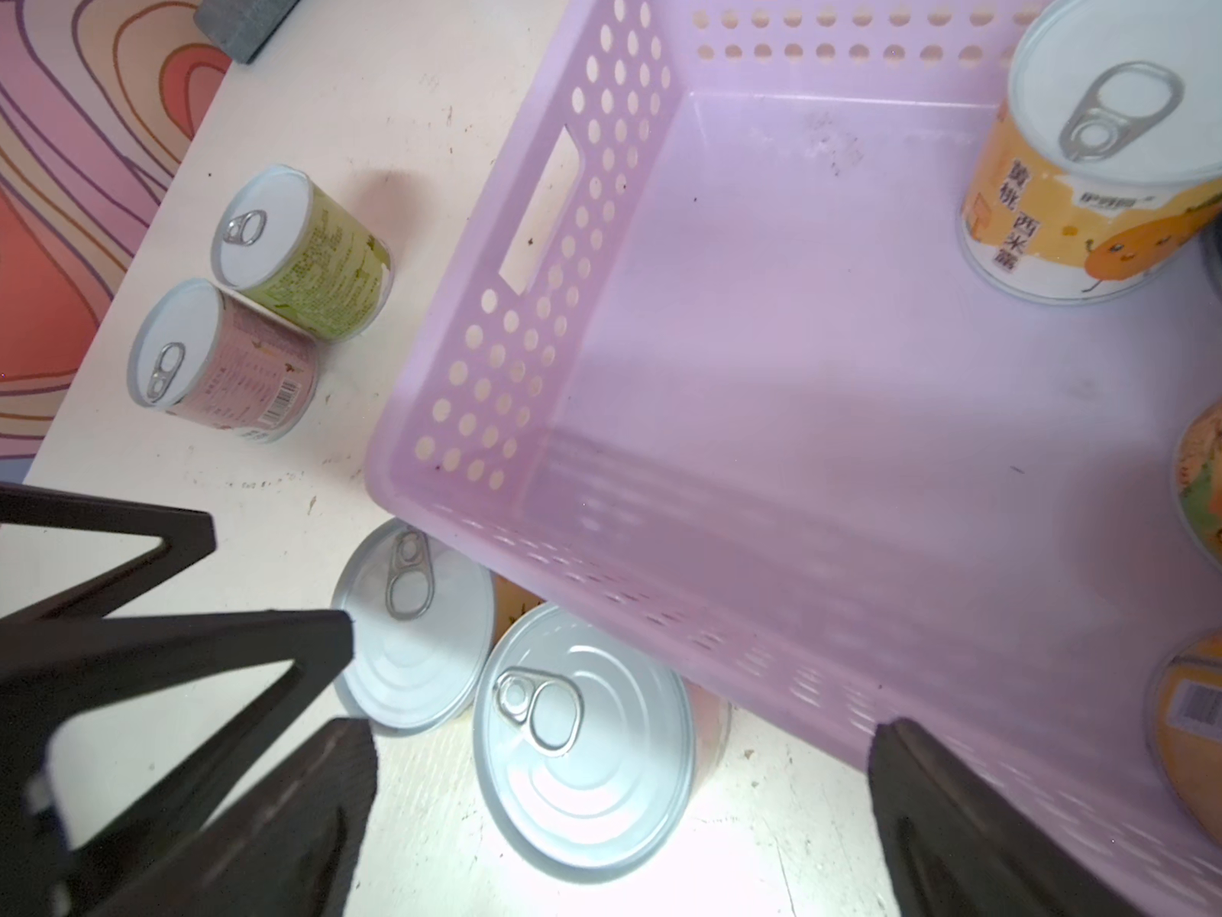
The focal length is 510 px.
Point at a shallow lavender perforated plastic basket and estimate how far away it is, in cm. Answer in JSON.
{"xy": [825, 466], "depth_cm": 21.4}
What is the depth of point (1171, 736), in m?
0.146
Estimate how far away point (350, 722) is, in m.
0.091
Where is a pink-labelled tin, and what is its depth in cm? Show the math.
Position in the image: (220, 367)
Endpoints: (206, 425), (243, 303)
Apparent size = sqrt((243 - 206)^2 + (425 - 303)^2) = 127 px
True size ≈ 7.0 cm
Distance from the camera = focal length * true size / apparent size = 510 * 7.0 / 127 = 28.1 cm
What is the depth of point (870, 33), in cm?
22.9
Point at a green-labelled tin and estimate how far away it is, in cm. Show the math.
Position in the image: (295, 253)
Endpoints: (273, 312), (335, 201)
Apparent size = sqrt((335 - 273)^2 + (312 - 201)^2) = 127 px
True size ≈ 7.0 cm
Distance from the camera = focal length * true size / apparent size = 510 * 7.0 / 127 = 28.1 cm
